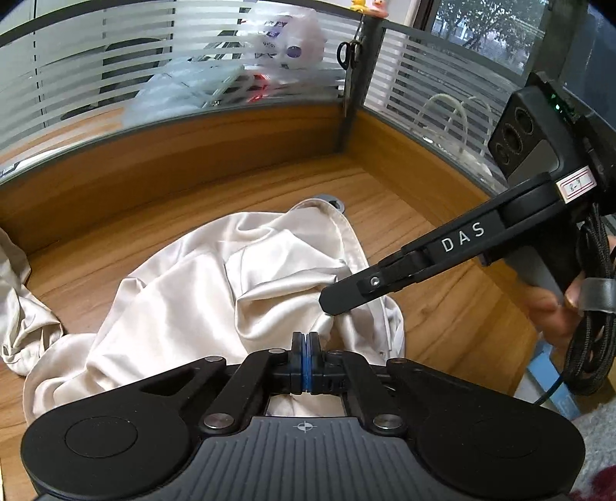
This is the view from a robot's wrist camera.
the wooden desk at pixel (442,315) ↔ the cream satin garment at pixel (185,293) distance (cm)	30.3
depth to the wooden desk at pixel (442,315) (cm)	33.7
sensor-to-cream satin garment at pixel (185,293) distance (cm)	27.5
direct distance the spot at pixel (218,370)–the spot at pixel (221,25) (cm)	39.2
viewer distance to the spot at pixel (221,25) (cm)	25.9
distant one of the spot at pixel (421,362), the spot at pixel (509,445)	spot at pixel (421,362)
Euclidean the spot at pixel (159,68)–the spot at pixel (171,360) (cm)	33.2
